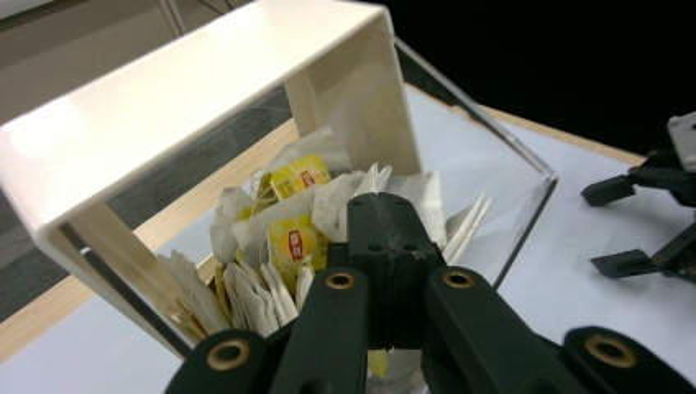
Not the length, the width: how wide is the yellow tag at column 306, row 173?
about 0.015 m

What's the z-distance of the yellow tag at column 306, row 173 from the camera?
about 0.190 m

